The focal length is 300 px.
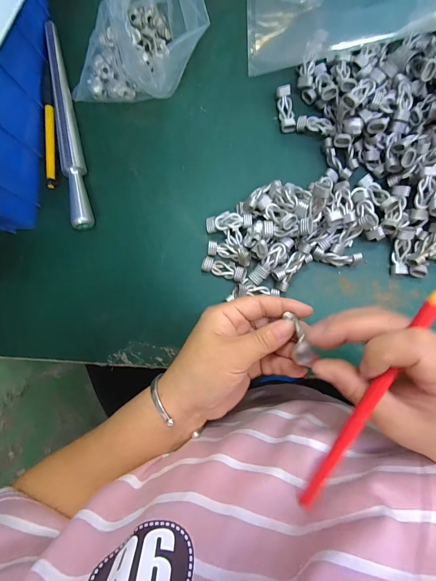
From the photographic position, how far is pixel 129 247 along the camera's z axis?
0.33 metres

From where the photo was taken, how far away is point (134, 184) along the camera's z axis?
32.8 cm

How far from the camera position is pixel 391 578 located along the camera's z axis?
16.0cm

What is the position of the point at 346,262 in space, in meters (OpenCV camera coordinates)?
(0.125, -0.027, 0.297)

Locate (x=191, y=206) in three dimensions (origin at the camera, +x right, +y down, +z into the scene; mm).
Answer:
(-28, -89, 324)

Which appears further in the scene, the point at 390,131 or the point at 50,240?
the point at 50,240

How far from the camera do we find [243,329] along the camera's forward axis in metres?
0.25

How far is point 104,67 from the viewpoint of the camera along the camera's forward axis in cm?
32.2

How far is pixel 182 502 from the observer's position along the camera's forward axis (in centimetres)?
17.8

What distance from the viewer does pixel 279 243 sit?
0.29m

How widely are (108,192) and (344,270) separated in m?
0.26

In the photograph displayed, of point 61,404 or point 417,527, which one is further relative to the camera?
point 61,404

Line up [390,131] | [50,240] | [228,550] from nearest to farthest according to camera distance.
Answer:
[228,550]
[390,131]
[50,240]

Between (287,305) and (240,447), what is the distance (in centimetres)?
11.4

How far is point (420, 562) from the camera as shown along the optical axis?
0.553ft

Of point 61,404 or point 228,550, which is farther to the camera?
point 61,404

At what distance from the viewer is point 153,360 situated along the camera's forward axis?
316 millimetres

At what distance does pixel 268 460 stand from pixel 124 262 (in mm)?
233

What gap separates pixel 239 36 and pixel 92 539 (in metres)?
0.45

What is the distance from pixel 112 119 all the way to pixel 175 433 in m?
0.33

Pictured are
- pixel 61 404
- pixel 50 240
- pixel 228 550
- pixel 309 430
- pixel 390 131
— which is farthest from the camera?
pixel 61 404

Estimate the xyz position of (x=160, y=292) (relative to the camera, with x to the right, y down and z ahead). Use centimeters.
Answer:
(-6.1, 0.3, 32.5)

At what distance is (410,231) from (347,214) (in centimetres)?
6.0
